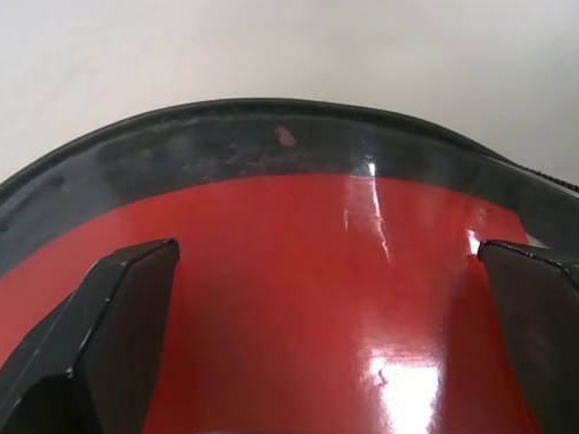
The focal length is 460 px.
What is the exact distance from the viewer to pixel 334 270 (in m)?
0.111

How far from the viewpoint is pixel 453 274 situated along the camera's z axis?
108mm

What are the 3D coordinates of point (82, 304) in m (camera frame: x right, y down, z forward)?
(-0.030, 0.013, 0.069)

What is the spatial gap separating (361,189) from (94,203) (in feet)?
0.238

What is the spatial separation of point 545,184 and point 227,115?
3.50 inches

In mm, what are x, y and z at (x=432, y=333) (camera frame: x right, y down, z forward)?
(32, 25, 101)

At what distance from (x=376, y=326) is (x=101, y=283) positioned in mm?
59

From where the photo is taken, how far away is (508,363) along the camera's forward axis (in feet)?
0.313

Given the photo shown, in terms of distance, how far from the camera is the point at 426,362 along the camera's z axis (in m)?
0.098

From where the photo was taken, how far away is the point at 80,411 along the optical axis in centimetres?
6.1

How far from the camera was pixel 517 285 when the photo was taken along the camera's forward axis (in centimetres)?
8.8

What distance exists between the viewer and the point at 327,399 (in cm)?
9.5

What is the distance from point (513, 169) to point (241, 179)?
73 mm

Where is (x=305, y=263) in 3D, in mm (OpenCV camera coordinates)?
(4, 11, 113)

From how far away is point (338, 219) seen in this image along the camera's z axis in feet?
0.391

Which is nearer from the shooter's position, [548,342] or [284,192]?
[548,342]

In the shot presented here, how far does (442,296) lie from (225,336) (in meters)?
0.050

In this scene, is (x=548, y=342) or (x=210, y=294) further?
(x=210, y=294)

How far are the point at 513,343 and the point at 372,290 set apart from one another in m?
0.031

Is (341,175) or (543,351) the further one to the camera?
(341,175)

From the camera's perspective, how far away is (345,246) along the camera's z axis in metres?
0.115
